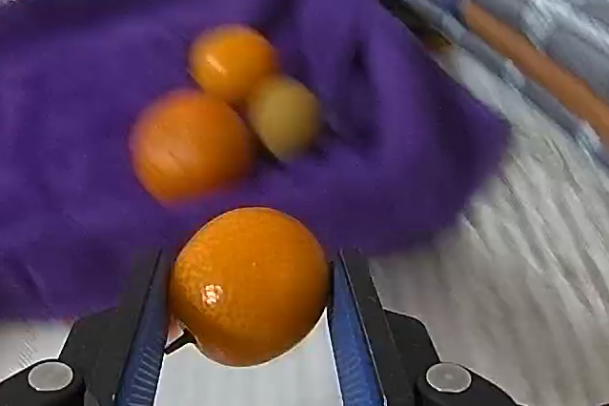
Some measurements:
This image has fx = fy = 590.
Input: Should the operator aim the camera further left or right to frame the towel at (x=24, y=98) in the middle?
Output: left
Input: Suppose two copies of the towel at (x=24, y=98) slid sideways at the same speed in opposite directions. Which way, right or left, is the one that exits the photo first going?
Output: left
